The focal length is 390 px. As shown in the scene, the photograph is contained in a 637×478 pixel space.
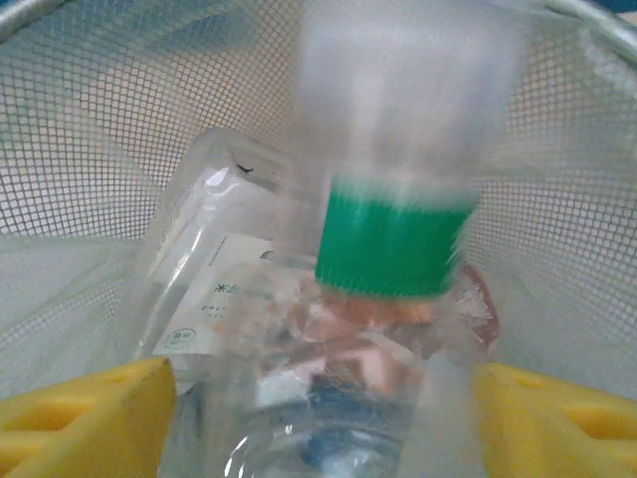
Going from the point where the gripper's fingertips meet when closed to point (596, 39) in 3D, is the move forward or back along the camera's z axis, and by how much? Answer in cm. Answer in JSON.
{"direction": "forward", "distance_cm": 3.1}

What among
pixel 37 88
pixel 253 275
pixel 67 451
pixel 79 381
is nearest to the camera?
pixel 67 451

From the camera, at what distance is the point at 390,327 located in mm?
95

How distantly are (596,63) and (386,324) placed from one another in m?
0.113

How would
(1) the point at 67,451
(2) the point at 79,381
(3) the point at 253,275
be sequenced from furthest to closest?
(3) the point at 253,275 → (2) the point at 79,381 → (1) the point at 67,451

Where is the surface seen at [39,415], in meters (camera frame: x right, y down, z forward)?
(-0.050, 0.032, 0.071)

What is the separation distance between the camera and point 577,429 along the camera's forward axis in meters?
0.062

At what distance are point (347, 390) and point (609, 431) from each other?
5.0cm

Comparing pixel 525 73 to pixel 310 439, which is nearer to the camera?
pixel 310 439

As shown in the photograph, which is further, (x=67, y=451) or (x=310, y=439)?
(x=310, y=439)

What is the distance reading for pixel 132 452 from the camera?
0.076 m

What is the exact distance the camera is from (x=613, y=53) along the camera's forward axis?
12.3 centimetres

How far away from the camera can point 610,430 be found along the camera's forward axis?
2.75 inches

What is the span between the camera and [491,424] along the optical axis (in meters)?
0.084

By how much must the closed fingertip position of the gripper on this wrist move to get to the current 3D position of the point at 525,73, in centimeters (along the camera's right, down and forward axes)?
(7.7, -9.6, 5.3)

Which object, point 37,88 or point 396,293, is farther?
point 37,88

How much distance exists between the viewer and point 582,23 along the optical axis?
12.6cm

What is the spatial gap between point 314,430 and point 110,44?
0.156 m

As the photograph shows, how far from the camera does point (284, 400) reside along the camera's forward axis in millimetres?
96

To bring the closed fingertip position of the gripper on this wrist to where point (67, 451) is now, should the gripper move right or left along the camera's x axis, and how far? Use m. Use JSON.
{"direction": "left", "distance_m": 0.038}

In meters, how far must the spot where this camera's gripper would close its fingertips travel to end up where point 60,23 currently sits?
0.148

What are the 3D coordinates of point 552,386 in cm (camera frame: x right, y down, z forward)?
(4.7, 2.9, 7.6)

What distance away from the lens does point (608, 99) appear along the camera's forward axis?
128mm

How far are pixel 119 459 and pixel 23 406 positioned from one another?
19 millimetres

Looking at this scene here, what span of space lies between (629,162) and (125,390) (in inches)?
6.31

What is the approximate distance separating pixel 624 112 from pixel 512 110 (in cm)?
4.1

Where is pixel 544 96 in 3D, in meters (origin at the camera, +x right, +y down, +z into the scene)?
(0.086, -0.054, 0.146)
